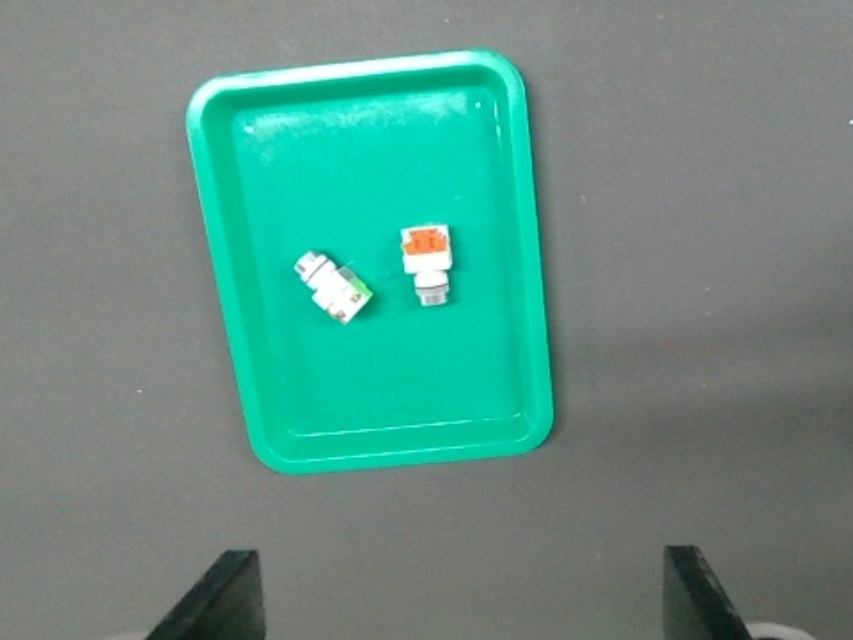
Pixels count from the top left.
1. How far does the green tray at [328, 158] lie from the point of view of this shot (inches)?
22.1 in or so.
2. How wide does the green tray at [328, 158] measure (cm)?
About 26.3 cm, judging by the image.
